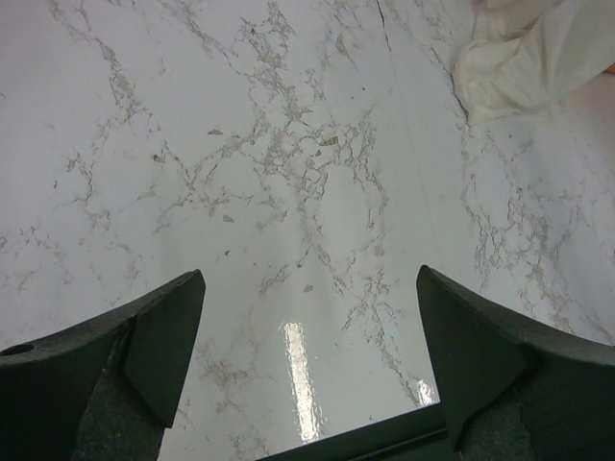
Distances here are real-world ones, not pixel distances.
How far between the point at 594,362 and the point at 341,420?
33.5 cm

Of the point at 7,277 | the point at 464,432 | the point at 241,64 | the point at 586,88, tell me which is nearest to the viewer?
the point at 464,432

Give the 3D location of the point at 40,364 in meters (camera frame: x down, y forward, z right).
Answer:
(0.022, 0.063, -0.046)

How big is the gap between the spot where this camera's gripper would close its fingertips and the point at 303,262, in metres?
0.231

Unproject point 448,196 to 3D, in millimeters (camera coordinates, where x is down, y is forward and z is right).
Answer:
(-44, 466, 168)

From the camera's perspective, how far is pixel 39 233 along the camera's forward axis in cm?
30.7

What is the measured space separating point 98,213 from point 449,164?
399 mm

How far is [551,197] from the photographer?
20.98 inches

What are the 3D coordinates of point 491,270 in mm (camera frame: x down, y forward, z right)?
(47, 462, 221)

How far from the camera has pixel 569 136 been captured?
22.91 inches

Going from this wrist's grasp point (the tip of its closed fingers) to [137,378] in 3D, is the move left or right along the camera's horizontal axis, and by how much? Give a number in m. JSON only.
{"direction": "left", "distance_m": 0.043}

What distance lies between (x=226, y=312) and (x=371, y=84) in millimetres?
325

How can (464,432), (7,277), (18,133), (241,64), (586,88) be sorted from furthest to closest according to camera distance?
(586,88) → (241,64) → (18,133) → (7,277) → (464,432)

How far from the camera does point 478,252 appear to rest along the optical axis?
1.515 ft

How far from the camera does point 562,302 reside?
0.491 m

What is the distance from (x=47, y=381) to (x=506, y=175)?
55.5 cm

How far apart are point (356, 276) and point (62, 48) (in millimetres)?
358

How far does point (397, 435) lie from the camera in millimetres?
371

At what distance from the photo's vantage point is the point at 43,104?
33.2 cm

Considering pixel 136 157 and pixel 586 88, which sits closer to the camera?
pixel 136 157

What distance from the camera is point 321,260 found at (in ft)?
1.271

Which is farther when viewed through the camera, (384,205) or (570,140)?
(570,140)

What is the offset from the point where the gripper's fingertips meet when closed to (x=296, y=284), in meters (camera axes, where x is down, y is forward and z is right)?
(0.033, 0.223, -0.014)

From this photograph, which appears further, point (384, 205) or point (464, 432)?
point (384, 205)

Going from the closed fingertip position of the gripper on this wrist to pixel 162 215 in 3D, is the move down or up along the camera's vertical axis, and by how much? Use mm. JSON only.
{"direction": "up", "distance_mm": 34}

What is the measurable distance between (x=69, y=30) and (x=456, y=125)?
1.485ft

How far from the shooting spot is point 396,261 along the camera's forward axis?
418 mm
